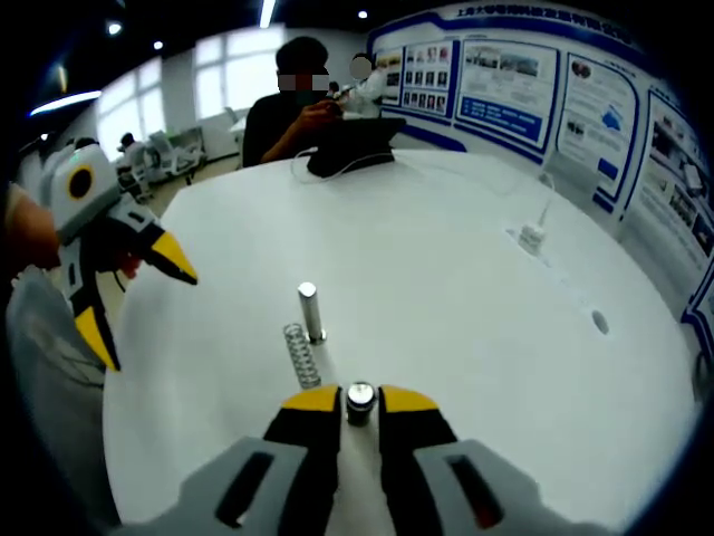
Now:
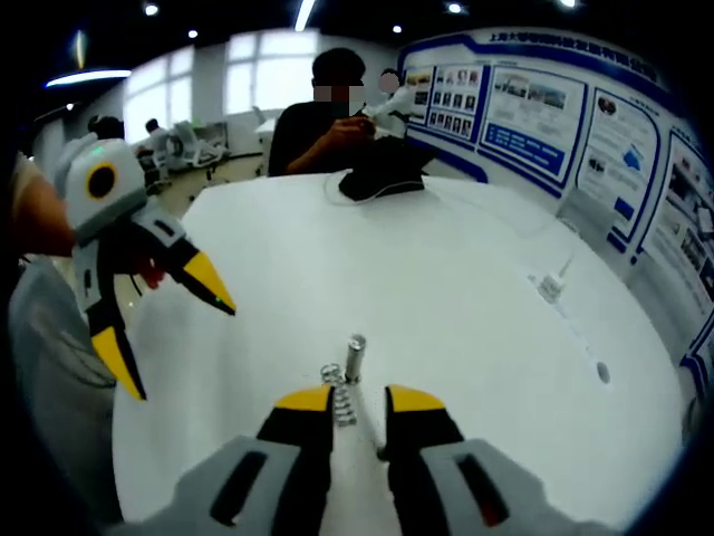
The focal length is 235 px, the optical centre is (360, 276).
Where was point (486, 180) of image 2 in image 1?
[466, 153]
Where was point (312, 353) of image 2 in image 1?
[280, 317]
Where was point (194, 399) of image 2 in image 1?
[172, 376]
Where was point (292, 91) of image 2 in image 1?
[263, 87]
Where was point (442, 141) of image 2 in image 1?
[417, 119]
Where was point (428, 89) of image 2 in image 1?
[400, 70]
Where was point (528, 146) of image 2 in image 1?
[504, 116]
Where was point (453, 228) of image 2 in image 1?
[424, 192]
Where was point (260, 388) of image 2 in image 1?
[230, 356]
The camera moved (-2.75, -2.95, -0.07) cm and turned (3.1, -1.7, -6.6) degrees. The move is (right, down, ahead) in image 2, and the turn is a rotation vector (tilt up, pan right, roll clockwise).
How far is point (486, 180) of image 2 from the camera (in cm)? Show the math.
Same point in image 1: (466, 153)
Lens distortion: too large to triangulate
Depth by eye ≈ 221.9 cm
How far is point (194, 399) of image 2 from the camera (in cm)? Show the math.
Same point in image 1: (172, 376)
Lens distortion: too large to triangulate
Depth by eye ≈ 14.3 cm
